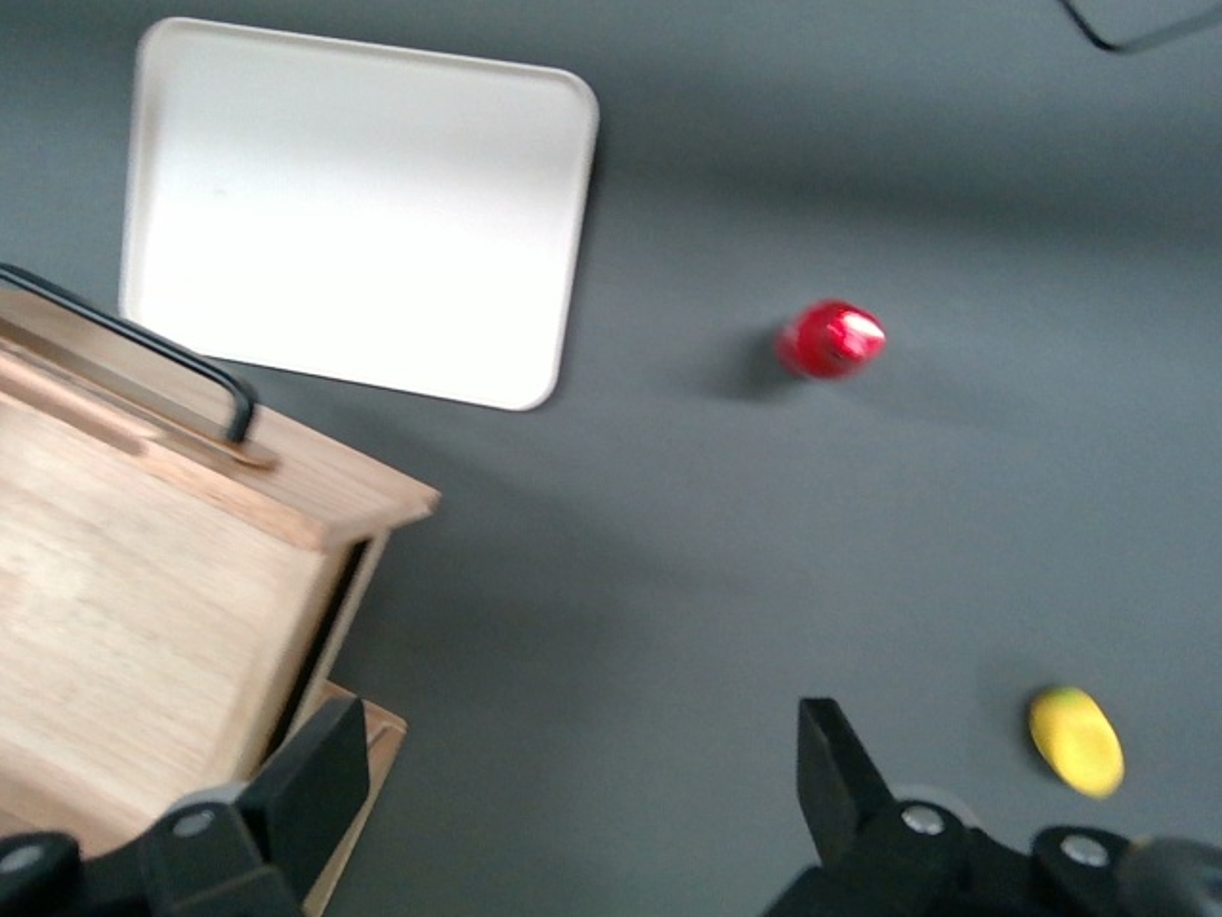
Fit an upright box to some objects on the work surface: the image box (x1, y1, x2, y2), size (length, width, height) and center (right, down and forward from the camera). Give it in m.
red ball: [777, 300, 886, 378]; [0.043, 0.041, 0.178]; [0.136, -0.077, 0.496] m

